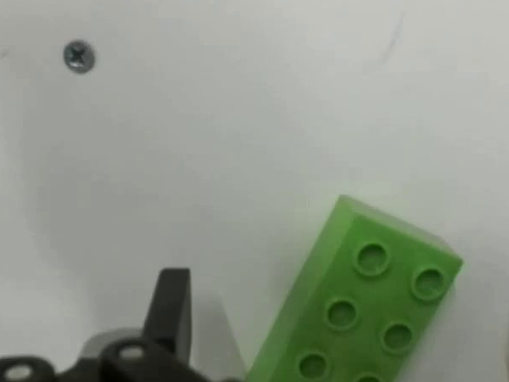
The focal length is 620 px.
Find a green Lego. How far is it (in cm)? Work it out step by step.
Position in the image: (381, 266)
Edges: (291, 289), (410, 352)
Span in the image = sqrt((410 - 291)^2 + (352 - 289)^2) = 135 px
Real span ≈ 3.5 cm
Distance = focal length * real span / span in the image = 620 * 3.5 / 135 = 16.1 cm
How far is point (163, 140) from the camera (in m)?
0.163
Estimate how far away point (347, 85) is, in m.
0.160
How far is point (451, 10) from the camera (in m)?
0.155
